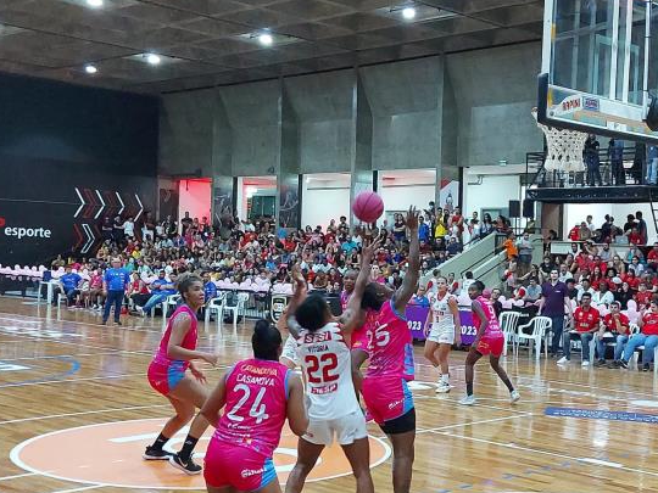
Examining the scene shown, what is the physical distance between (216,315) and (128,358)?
10051 millimetres

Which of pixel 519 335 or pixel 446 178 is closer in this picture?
pixel 519 335

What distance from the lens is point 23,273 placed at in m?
31.3

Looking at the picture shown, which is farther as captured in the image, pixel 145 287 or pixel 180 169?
pixel 180 169

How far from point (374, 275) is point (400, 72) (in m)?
9.02

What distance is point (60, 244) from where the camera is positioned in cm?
3423

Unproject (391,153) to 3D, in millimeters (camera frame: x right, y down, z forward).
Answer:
(2005, -2953, 29117)

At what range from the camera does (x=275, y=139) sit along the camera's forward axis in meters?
32.2

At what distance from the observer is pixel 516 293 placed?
19.2 metres

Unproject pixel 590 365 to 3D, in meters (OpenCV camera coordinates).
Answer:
(4.83, 2.21, 16.70)

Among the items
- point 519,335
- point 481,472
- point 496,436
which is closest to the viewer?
point 481,472

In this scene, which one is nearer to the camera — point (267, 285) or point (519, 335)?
point (519, 335)

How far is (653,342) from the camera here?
16132 mm

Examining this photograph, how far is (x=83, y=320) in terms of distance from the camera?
76.0ft

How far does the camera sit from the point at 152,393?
1207 centimetres

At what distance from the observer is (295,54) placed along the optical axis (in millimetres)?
27457

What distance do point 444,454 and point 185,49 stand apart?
68.9ft

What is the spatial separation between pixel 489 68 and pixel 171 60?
10032 mm

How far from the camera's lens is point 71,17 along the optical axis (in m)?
24.0

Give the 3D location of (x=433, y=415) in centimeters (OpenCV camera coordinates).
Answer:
(123, 199, 1075)

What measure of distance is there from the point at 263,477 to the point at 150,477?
11.0 feet

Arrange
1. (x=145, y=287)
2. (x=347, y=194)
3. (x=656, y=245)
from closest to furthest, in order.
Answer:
(x=656, y=245) < (x=145, y=287) < (x=347, y=194)

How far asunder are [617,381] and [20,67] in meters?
24.1
